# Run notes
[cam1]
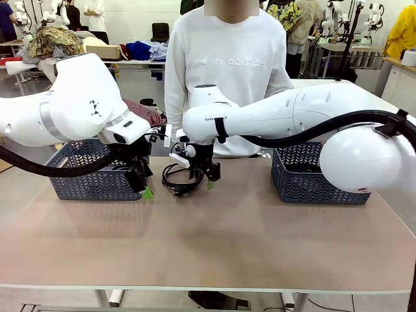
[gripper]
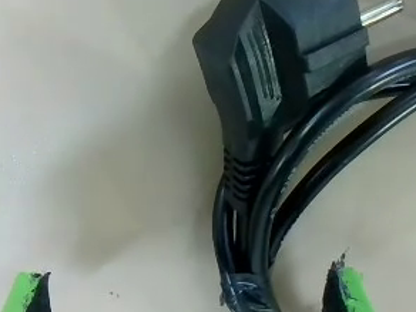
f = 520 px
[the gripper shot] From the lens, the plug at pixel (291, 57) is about 11.6 centimeters away.
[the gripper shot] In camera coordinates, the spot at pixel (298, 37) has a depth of 11.3 centimeters.
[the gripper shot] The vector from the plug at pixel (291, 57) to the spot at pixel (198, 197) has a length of 6.5 centimeters.
